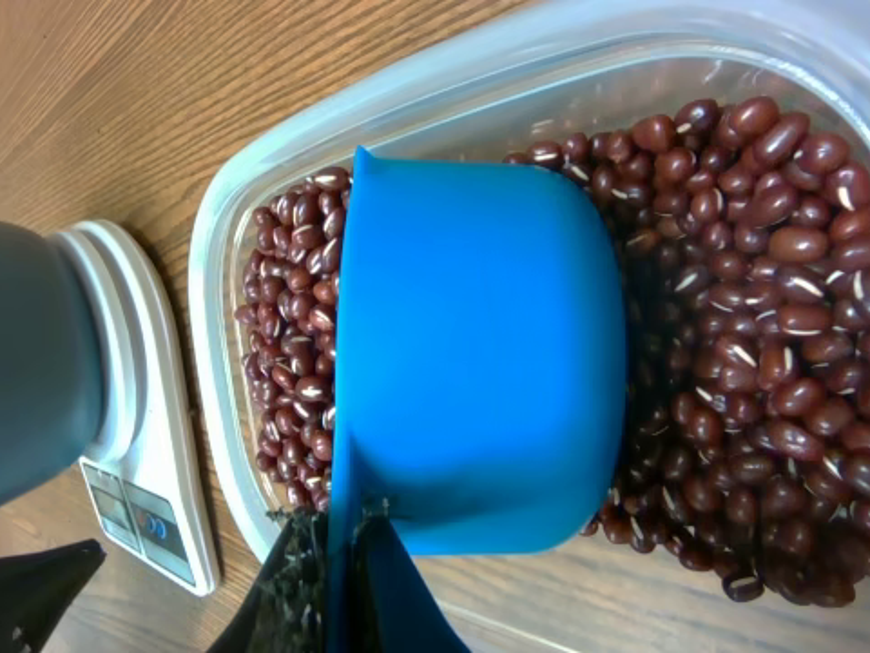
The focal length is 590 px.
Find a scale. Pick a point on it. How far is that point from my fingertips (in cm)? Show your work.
Where the fingertips would meet: at (354, 540), depth ~ 9.5 cm
Scale: at (136, 463), depth ~ 34.5 cm
Forward = object depth - fingertip depth = 34.5 - 9.5 = 25.0 cm
Right of the fingertips ~ -12.9 cm
Down from the fingertips ~ 4.7 cm
Total distance = sqrt(forward**2 + right**2 + down**2) = sqrt(25.0**2 + (-12.9)**2 + 4.7**2) = 28.5 cm
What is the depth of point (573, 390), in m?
0.09
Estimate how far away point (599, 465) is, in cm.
9.4
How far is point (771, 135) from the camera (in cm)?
9.1
